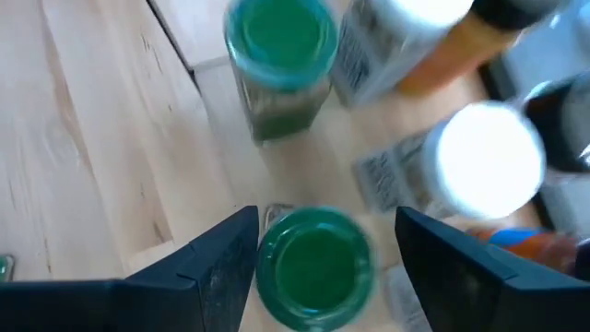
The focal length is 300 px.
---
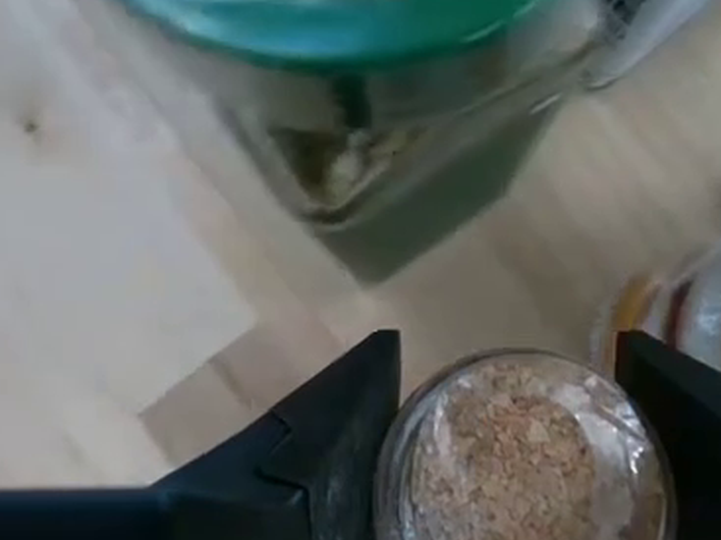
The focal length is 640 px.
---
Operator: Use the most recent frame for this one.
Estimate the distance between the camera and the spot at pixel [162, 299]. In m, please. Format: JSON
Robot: {"result_m": 0.196}
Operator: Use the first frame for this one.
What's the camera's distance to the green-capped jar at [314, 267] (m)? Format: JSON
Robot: {"result_m": 0.103}
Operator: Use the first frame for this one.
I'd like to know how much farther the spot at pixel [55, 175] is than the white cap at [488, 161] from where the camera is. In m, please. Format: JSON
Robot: {"result_m": 0.122}
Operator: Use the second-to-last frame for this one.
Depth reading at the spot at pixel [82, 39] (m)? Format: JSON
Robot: {"result_m": 0.253}
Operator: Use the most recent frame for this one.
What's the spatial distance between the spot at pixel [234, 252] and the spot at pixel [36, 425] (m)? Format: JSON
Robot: {"result_m": 0.073}
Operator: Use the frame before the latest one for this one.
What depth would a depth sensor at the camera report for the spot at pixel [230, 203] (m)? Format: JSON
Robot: {"result_m": 0.250}
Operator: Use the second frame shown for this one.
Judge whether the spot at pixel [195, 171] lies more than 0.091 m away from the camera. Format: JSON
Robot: {"result": true}
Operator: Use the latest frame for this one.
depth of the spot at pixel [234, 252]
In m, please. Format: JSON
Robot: {"result_m": 0.196}
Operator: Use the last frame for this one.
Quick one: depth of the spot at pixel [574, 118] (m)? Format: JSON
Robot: {"result_m": 0.193}
